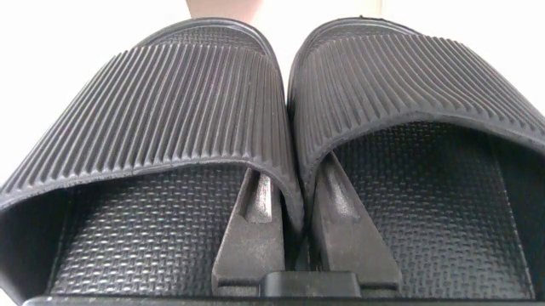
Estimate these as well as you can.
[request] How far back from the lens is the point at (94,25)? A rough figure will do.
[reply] Its depth is about 31 cm.
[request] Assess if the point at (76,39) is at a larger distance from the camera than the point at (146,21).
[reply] yes
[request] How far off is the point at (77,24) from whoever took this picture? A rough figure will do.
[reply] 31 cm or so.
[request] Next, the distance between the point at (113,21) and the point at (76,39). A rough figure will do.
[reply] Looks like 8 cm.
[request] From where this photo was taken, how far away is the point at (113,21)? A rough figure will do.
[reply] Its depth is about 30 cm.
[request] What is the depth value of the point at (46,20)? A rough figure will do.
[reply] Close to 32 cm.
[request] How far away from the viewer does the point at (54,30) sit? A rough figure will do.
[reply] It's 33 cm away.
